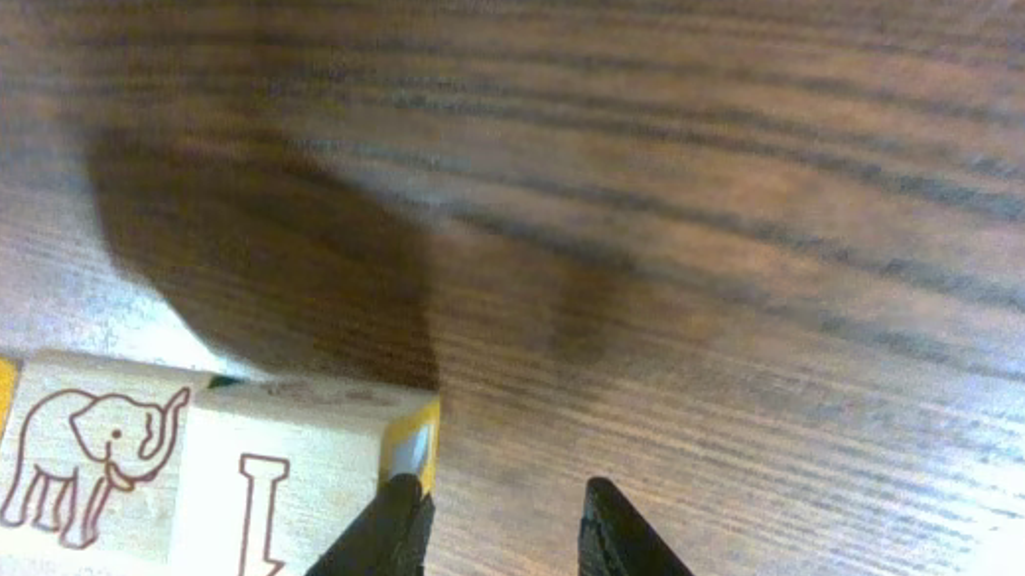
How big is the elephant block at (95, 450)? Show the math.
Actual span ≈ 3.0 cm
Endpoints: (69, 558), (118, 361)
Span in the image = √((118 - 69)² + (558 - 361)²) = 203 px
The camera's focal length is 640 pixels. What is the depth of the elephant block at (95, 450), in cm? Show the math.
Distance from the camera = focal length × actual span / span in the image = 640 × 3.0 / 203 = 9.5 cm
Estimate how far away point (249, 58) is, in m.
0.11
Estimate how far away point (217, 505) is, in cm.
9.3
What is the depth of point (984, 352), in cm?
8.6
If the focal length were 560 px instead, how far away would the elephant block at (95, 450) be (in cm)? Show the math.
Distance from the camera = focal length × actual span / span in the image = 560 × 3.0 / 203 = 8.3 cm
